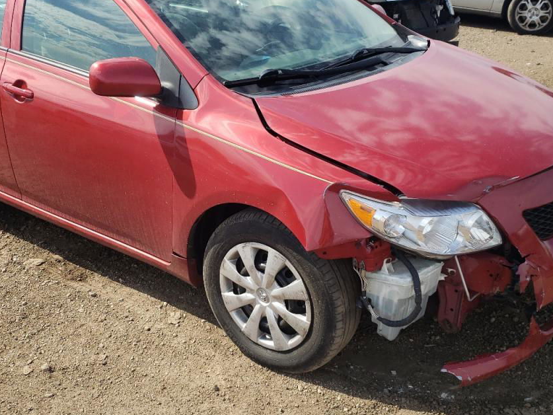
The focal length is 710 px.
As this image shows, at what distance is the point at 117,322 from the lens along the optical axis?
3.56 metres

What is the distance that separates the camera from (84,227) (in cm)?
368

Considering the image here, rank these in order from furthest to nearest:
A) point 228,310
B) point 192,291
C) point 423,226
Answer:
1. point 192,291
2. point 228,310
3. point 423,226

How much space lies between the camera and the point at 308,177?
2.70m

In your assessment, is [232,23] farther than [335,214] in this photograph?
Yes

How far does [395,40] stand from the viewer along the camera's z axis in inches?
153

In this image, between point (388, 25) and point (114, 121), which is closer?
point (114, 121)

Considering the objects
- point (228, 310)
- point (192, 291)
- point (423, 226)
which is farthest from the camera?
point (192, 291)

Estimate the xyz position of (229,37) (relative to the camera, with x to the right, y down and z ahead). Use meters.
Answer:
(-0.22, -0.79, 3.27)

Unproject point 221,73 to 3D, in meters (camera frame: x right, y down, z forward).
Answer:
(-0.24, -0.59, 3.08)

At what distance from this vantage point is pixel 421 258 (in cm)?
272

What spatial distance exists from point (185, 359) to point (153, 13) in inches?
62.9

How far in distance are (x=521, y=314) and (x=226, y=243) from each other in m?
1.50

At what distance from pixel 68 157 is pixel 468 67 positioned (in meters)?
2.08

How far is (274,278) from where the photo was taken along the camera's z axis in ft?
9.66

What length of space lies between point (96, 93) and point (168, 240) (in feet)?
2.49

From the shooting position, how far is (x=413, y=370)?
3.18 meters

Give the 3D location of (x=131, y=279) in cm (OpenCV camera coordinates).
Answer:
(-81, 40, 395)

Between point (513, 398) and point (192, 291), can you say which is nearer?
point (513, 398)

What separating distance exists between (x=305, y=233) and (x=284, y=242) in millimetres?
160

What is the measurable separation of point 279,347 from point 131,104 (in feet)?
4.17

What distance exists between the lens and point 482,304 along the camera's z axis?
3027mm

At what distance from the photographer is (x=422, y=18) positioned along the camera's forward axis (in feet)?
24.5
